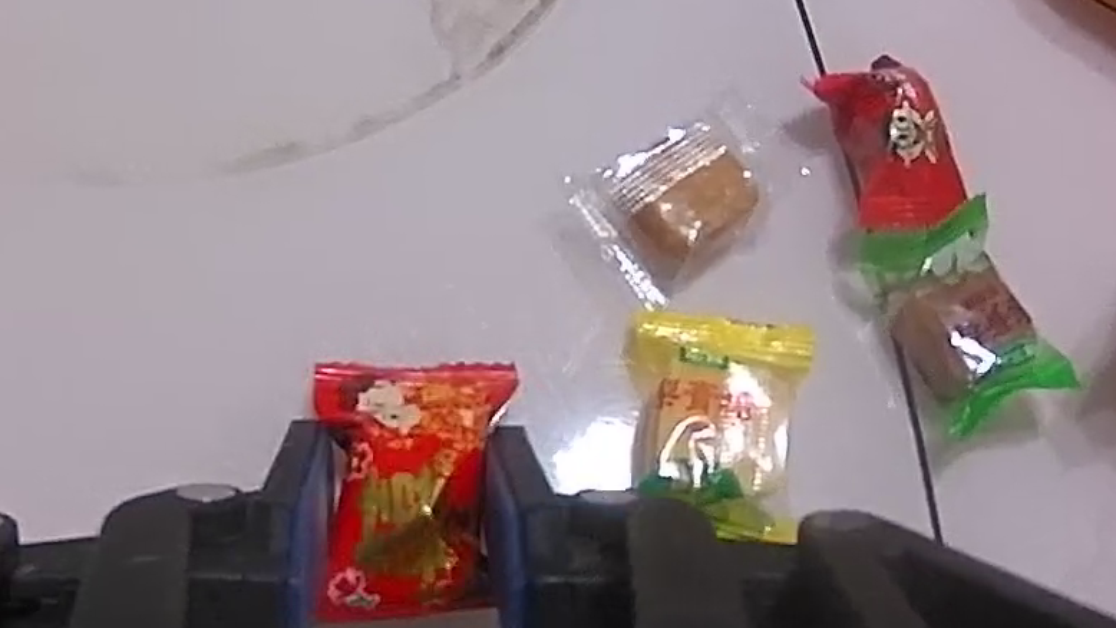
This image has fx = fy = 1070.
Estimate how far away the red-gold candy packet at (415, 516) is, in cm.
16.4
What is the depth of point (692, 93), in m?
0.222
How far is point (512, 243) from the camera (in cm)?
20.1
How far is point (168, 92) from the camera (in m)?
0.219
